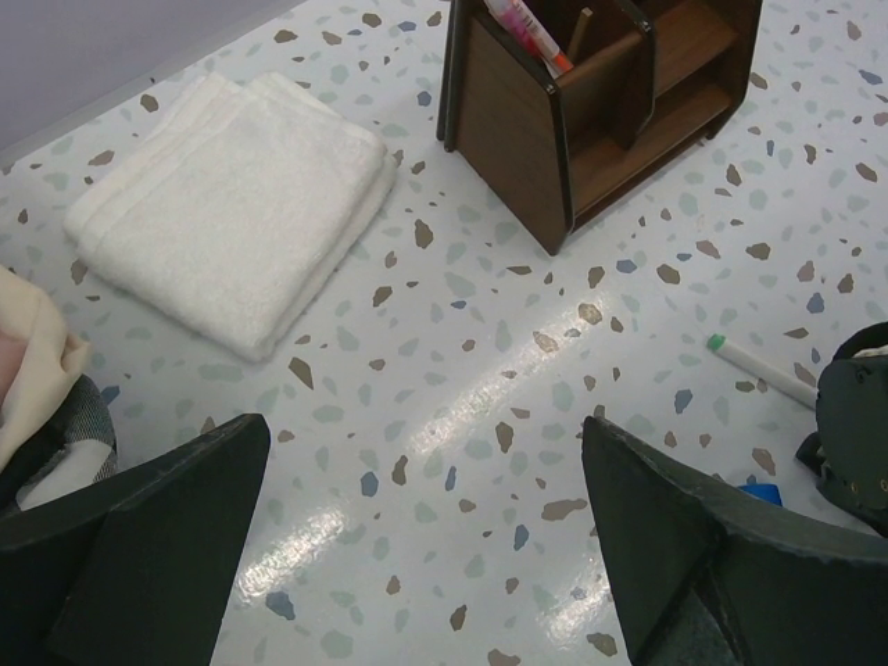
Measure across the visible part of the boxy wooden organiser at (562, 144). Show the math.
Physical size: about 23.0 cm
Edges: (439, 126), (720, 126)
Size in pixels = 720 - 439 = 281 px
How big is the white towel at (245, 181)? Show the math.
Physical size: about 19.5 cm
Edges: (153, 304), (310, 96)
Size in pixels = sqrt((310 - 153)^2 + (304 - 96)^2) = 261 px
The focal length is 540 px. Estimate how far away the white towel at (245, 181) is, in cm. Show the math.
Depth = focal length * physical size / size in pixels = 540 * 19.5 / 261 = 40.3 cm
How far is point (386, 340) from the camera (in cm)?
38.8
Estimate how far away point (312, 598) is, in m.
0.334
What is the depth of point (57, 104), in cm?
44.7
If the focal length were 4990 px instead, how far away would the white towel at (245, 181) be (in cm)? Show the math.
Depth = focal length * physical size / size in pixels = 4990 * 19.5 / 261 = 372.8 cm
